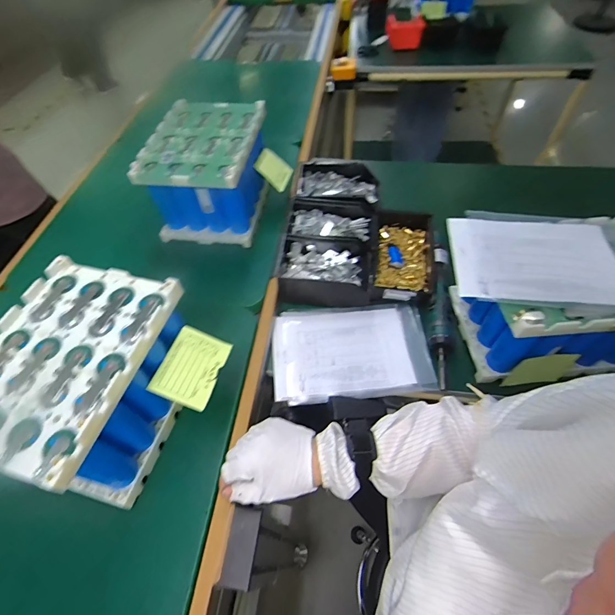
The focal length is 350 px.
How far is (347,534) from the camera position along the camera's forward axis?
3.717 feet

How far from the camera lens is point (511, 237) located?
0.502m

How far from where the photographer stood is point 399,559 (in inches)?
14.49

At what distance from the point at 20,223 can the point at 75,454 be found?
1086mm

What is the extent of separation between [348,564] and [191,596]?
859 mm

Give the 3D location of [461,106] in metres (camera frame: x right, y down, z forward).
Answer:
(0.997, -1.300, 2.300)

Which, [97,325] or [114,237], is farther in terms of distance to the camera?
[114,237]

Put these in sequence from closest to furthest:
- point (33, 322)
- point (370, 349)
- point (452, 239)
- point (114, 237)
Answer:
point (33, 322), point (452, 239), point (370, 349), point (114, 237)

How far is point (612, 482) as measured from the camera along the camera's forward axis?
19.8 centimetres

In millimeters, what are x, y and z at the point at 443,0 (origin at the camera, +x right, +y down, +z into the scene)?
(508, -1151, 1329)

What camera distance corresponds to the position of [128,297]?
1.424 ft

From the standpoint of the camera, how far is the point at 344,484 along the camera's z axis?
395 millimetres

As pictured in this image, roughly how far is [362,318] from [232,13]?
5.482 ft

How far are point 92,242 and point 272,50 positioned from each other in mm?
1814

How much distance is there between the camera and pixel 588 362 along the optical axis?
1.731 feet

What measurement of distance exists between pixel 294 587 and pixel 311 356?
2.764 ft

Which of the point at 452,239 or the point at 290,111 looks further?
the point at 290,111

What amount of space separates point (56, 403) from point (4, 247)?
3.907 feet

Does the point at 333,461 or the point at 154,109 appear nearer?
the point at 333,461

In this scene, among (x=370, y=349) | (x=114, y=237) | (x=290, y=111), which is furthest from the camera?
(x=290, y=111)

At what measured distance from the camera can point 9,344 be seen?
407mm

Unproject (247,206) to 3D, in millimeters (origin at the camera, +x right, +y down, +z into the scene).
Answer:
(-108, -182, 635)

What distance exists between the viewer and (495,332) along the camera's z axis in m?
0.544
